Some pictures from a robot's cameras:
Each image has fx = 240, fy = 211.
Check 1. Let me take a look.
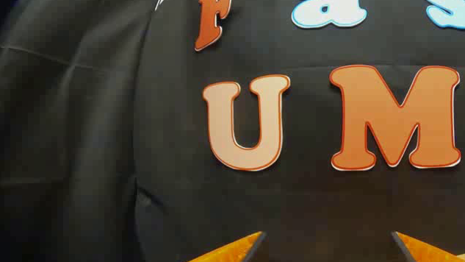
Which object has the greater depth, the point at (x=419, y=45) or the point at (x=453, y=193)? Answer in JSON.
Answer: {"estimate": "point at (x=419, y=45)"}
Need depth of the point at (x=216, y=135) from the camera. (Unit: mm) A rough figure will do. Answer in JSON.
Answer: {"estimate_mm": 780}
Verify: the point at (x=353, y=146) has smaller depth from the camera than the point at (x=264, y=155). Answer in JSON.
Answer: {"estimate": true}
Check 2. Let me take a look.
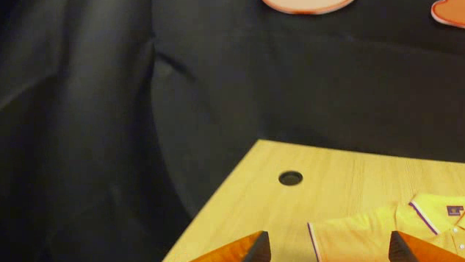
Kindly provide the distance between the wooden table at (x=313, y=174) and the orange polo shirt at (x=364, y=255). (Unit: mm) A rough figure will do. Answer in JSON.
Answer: {"estimate_mm": 269}
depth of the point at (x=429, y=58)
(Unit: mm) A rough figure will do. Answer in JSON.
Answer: {"estimate_mm": 341}
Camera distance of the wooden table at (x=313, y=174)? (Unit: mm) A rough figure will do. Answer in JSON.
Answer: {"estimate_mm": 535}
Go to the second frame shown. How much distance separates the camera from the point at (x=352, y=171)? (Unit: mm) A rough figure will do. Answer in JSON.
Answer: {"estimate_mm": 514}
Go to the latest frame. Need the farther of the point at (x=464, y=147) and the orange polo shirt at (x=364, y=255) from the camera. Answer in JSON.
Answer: {"estimate": "point at (x=464, y=147)"}
